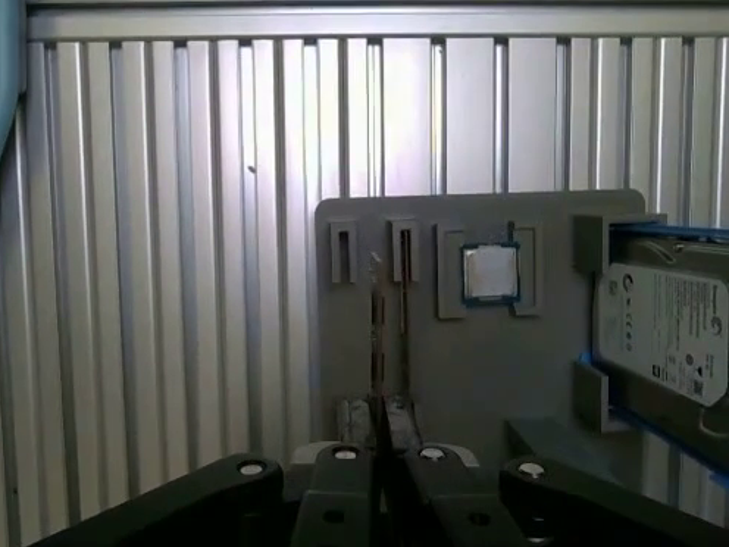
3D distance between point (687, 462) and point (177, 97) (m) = 0.40
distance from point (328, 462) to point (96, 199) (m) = 0.29
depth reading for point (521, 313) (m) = 0.36
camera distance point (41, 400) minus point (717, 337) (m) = 0.10
